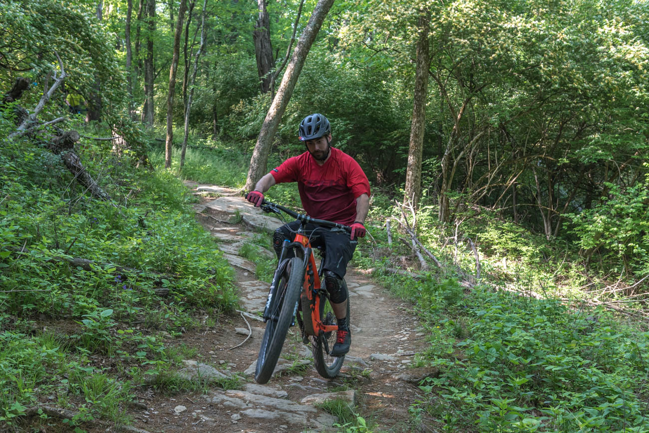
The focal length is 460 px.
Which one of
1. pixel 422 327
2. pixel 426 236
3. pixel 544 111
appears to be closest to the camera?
pixel 422 327

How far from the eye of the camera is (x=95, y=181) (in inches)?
269

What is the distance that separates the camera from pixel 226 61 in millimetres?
23375

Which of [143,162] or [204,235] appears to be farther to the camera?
[143,162]

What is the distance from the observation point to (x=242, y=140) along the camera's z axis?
22.1 metres

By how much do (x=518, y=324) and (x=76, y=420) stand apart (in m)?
4.31

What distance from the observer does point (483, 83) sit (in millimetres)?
12656

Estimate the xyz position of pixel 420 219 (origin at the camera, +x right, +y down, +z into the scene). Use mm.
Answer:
(2372, 81, 11445)

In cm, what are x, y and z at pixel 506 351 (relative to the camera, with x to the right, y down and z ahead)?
(165, 122, 416)

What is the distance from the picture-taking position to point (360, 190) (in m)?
3.97

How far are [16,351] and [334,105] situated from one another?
1506cm

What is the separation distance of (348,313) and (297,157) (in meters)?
1.50

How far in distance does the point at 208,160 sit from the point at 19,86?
32.8 feet

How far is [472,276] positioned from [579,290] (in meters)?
3.40

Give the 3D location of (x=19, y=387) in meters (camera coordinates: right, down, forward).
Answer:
(-1.71, 0.96, 2.59)

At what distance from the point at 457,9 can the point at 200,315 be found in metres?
9.55

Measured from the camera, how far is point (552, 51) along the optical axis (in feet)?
37.3

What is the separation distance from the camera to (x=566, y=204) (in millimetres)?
14250

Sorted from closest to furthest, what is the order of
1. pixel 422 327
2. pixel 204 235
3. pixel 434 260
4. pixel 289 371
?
pixel 289 371
pixel 422 327
pixel 204 235
pixel 434 260

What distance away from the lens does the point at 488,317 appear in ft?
17.2

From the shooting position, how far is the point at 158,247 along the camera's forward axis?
5.37 meters

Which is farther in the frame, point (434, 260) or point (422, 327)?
point (434, 260)
